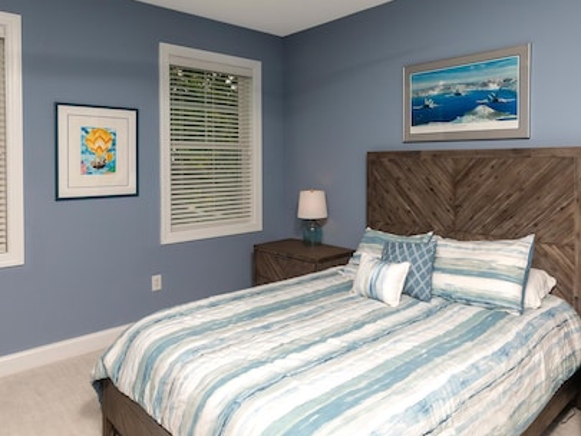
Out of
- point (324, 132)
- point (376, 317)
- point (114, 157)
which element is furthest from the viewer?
point (324, 132)

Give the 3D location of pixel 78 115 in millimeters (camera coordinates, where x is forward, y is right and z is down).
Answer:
(3428, -1551, -757)

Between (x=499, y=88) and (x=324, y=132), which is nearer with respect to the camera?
(x=499, y=88)

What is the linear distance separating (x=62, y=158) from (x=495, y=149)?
3021 mm

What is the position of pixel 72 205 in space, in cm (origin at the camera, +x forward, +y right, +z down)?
(348, -160, -10)

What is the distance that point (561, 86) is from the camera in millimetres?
2701

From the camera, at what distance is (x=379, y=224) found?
3.73 meters

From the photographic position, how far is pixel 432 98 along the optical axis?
131 inches

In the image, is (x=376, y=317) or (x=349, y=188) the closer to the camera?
(x=376, y=317)

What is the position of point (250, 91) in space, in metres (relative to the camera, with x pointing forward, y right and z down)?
(4.49, -0.39, -1.25)

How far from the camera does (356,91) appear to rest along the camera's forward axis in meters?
3.94

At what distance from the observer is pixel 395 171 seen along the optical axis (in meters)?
3.57

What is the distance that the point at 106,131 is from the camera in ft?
11.7

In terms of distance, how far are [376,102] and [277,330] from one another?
2.29 meters

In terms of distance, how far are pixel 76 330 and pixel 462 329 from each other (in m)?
2.80

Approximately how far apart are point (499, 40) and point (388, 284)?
1.78m

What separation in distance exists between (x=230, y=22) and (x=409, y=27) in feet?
5.39

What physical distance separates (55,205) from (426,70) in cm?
288

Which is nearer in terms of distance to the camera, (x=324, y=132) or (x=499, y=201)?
(x=499, y=201)

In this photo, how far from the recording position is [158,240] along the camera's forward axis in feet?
12.9

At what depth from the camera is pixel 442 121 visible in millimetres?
3286

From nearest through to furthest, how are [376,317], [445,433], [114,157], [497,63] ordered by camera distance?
[445,433]
[376,317]
[497,63]
[114,157]

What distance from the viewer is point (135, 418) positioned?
214 centimetres
